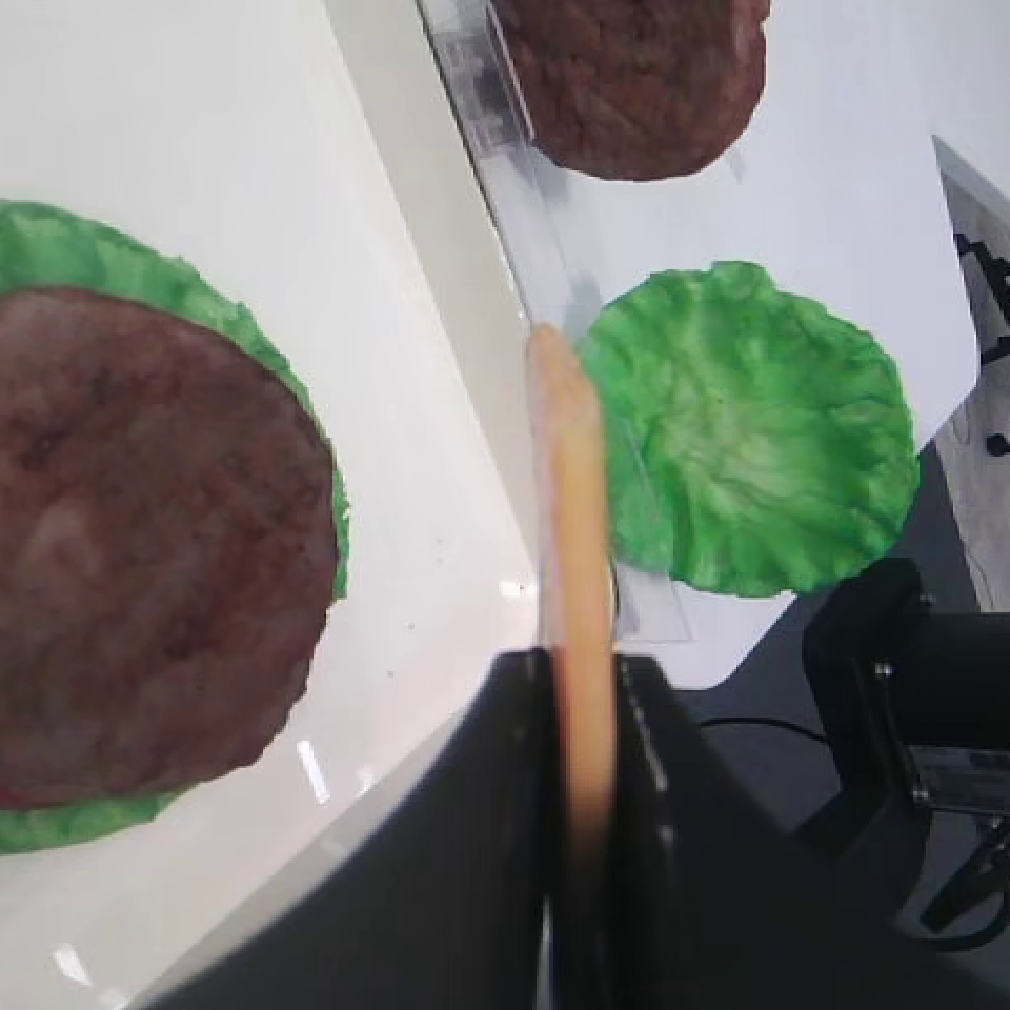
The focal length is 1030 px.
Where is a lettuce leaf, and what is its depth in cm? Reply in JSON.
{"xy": [764, 474], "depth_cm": 33.9}
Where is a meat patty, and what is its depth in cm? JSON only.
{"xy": [114, 546], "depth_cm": 18.1}
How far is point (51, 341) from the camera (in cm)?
17.5
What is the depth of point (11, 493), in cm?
16.8
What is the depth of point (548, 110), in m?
0.32
